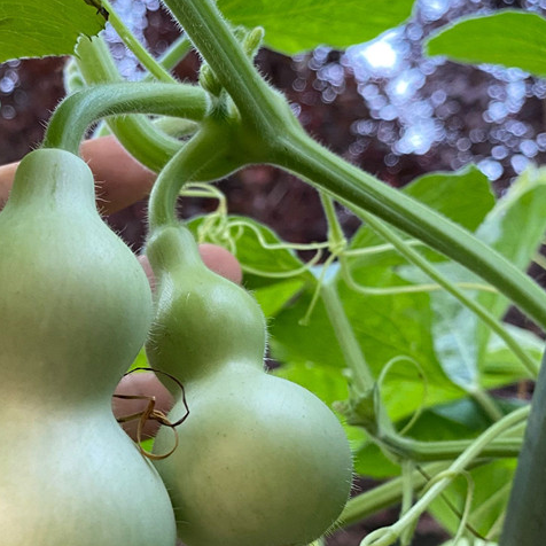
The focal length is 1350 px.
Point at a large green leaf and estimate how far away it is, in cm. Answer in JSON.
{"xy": [380, 312], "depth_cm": 45.8}
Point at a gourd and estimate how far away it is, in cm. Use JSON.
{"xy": [38, 438], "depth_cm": 24.8}
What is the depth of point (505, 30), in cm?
35.7
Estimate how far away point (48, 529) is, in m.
0.239
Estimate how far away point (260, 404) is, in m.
0.266
